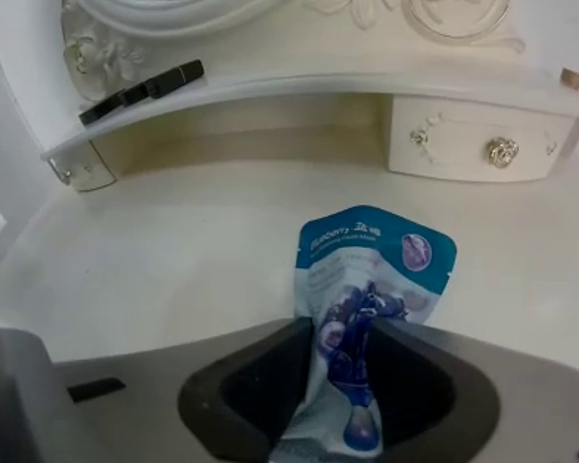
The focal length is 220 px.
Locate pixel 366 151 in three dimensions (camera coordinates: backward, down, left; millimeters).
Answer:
(-210, -83, -77)

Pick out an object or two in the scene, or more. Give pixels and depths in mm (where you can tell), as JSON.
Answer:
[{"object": "blue sachet", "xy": [370, 260]}, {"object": "knob", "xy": [503, 149], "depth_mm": 111}]

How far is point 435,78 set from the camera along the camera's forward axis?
0.372 ft

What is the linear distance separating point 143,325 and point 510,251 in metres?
0.266

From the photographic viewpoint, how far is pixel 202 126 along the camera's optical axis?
0.308 meters

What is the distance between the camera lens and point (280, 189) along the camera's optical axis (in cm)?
20.2

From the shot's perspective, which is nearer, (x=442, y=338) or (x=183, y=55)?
(x=442, y=338)

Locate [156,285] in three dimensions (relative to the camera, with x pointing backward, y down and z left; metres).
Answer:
(-0.174, 0.044, 0.109)

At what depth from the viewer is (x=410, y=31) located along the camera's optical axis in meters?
0.153

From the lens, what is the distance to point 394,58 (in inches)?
7.00

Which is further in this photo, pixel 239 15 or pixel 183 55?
pixel 183 55

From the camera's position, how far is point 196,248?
186mm

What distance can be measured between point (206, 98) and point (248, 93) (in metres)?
0.040

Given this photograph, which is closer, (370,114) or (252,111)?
(370,114)

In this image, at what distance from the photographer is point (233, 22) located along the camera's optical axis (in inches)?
7.55

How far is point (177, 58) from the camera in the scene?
0.245m

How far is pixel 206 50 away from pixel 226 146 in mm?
127

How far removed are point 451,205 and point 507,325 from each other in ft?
0.311
